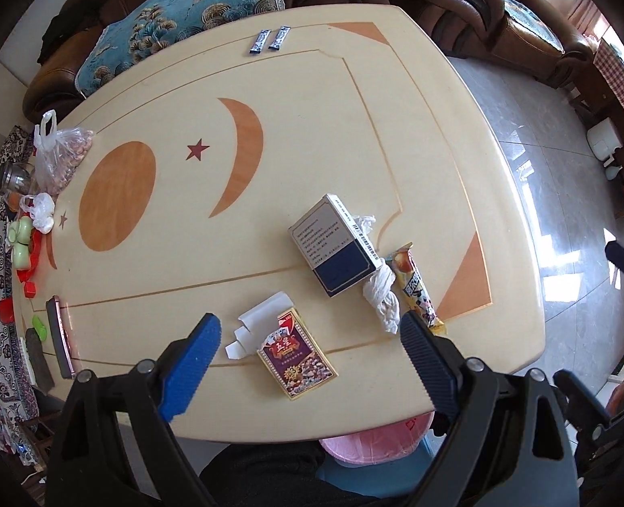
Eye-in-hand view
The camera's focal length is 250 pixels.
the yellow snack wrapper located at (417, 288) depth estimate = 23.6 centimetres.
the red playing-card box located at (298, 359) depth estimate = 24.0 centimetres.
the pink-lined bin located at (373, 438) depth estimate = 48.6 centimetres.
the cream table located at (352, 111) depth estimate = 29.9 centimetres.
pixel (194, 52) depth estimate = 34.3 centimetres.
